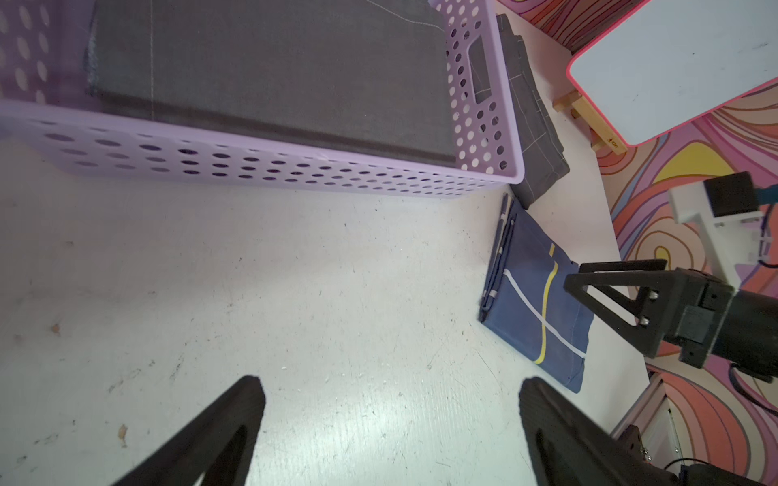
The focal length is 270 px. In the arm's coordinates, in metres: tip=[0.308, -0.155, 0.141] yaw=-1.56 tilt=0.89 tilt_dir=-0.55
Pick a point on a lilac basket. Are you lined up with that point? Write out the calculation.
Lilac basket: at (90, 142)
Where the gripper would land, going straight down: (293, 352)
Offset right in the picture ~ -0.111 m
Offset up in the picture ~ 0.095 m
Picture right, in the arm's axes = (cos(yaw), sin(yaw)) = (cos(-1.56), sin(-1.56)) = (0.011, -1.000)
Picture up, in the arm's axes = (-sin(yaw), cos(yaw)) = (1.000, 0.011)
Move = offset right * picture right + offset up * picture up = -0.111 * (0.011, -1.000) + 0.095 * (1.000, 0.011) = (0.094, 0.112) m
New position = tip + move = (0.308, -0.155) + (0.094, 0.112) = (0.402, -0.043) m
Length of the move = sqrt(0.094**2 + 0.112**2) = 0.146 m
Lined up (within 0.02 m)? 0.146 >= 0.02, so no
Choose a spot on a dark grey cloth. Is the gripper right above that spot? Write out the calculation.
Dark grey cloth: at (328, 75)
Where the gripper would land, going straight down: (293, 352)
Offset right in the picture ~ -0.002 m
Offset up in the picture ~ 0.190 m
Picture right, in the arm's axes = (cos(yaw), sin(yaw)) = (cos(-1.56), sin(-1.56)) = (0.011, -1.000)
Picture up, in the arm's axes = (-sin(yaw), cos(yaw)) = (1.000, 0.011)
Move = offset right * picture right + offset up * picture up = -0.002 * (0.011, -1.000) + 0.190 * (1.000, 0.011) = (0.190, 0.004) m
New position = tip + move = (0.308, -0.155) + (0.190, 0.004) = (0.498, -0.151) m
Length of the move = sqrt(0.190**2 + 0.004**2) = 0.190 m
Lined up (within 0.02 m)? 0.190 >= 0.02, so no
